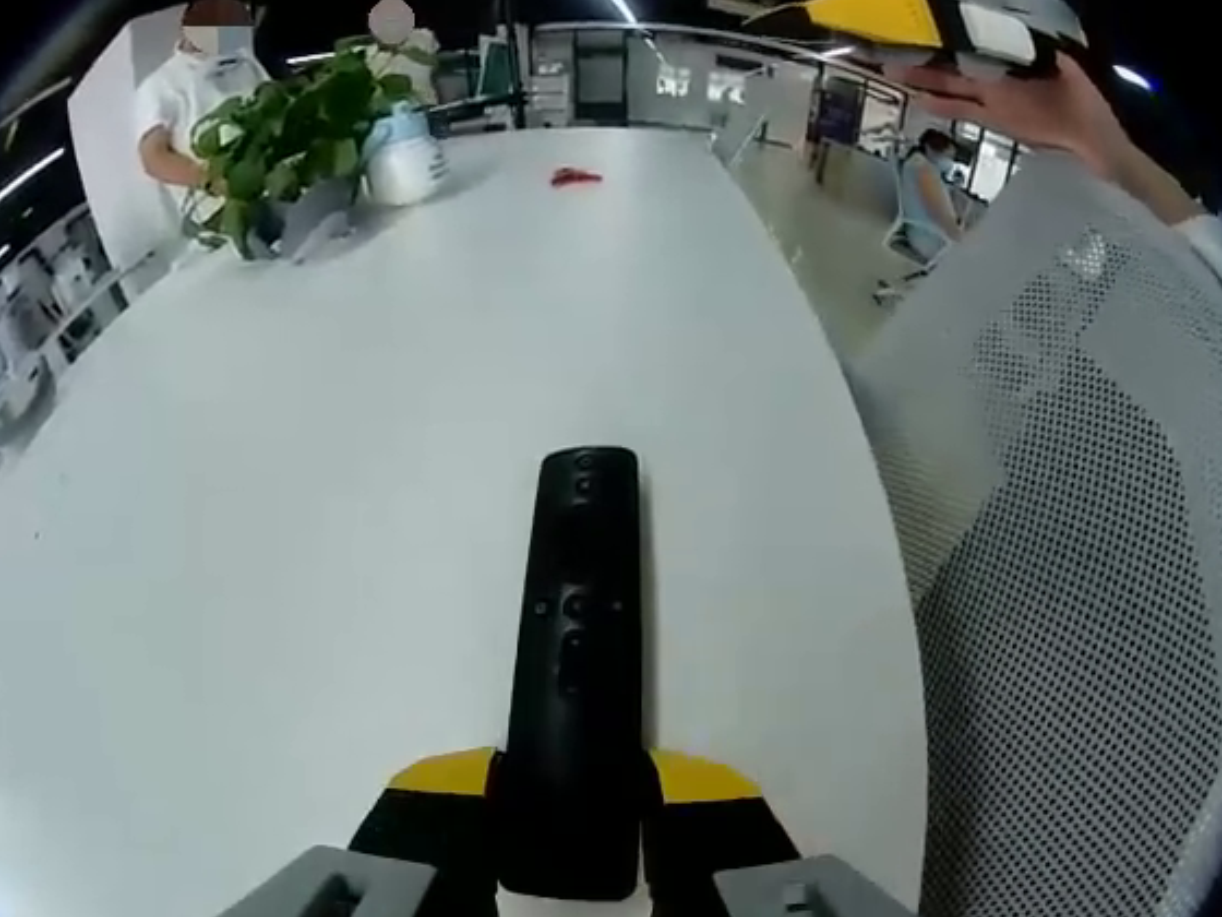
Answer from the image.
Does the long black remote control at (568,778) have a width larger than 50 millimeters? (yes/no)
no
